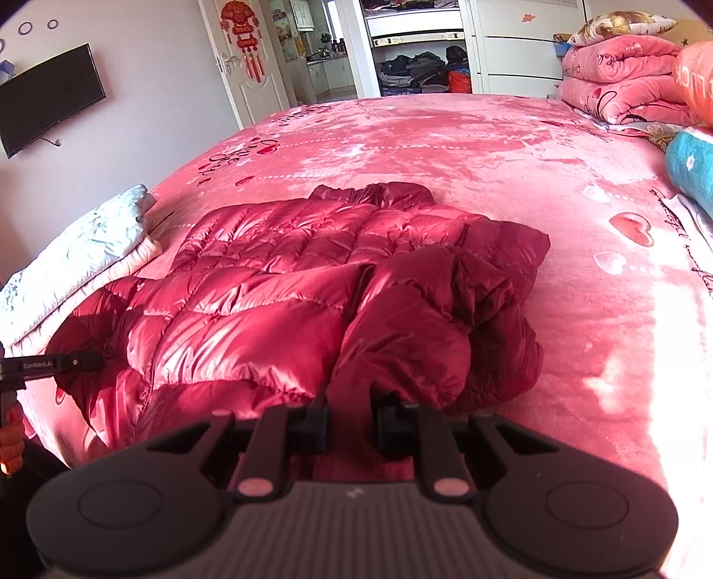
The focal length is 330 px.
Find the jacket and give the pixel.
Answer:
(276, 266)

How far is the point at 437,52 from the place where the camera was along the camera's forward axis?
72.62 inches

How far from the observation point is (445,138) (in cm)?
66.9

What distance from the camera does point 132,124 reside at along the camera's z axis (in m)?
1.411

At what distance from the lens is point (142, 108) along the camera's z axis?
56.68 inches

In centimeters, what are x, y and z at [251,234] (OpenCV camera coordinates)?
(-13.2, -9.8, 40.3)

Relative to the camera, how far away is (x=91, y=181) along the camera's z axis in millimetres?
1263

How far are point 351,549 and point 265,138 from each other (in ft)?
3.946

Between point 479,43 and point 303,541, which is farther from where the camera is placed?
point 479,43

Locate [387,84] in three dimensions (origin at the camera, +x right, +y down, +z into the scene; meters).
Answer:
(0.236, -1.667, 2.017)

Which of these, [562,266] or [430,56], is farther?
[430,56]

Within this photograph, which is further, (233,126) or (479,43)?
(233,126)

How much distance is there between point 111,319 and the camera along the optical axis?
298mm

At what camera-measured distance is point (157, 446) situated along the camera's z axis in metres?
0.066

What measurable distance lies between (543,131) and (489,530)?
2.991 feet

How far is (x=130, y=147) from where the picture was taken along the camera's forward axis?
1.455 m

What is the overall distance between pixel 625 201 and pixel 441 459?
0.573 meters

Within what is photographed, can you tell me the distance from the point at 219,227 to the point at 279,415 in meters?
0.422
